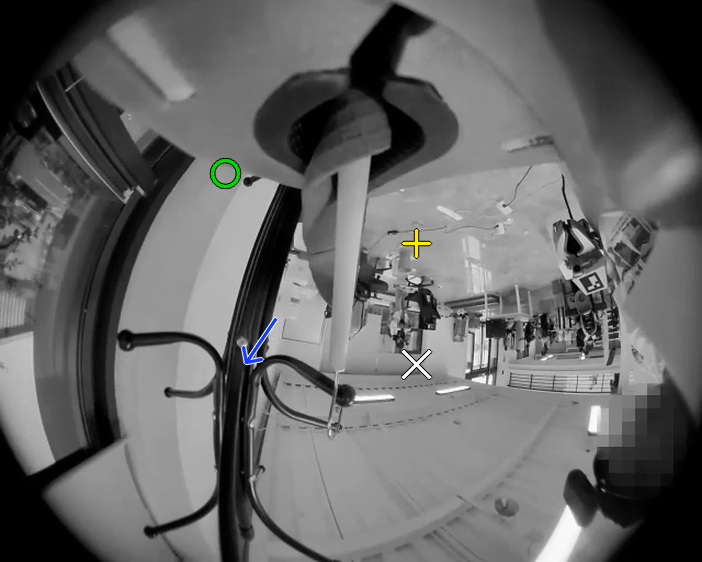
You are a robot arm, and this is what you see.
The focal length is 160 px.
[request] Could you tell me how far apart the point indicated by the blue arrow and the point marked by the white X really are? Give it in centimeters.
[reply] 548 centimetres
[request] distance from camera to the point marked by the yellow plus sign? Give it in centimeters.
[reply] 232 centimetres
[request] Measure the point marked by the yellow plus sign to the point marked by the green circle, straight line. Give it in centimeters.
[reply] 239 centimetres
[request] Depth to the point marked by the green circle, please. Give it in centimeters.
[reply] 35 centimetres
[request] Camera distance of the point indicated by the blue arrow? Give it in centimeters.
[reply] 16 centimetres
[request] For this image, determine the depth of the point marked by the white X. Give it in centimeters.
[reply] 453 centimetres
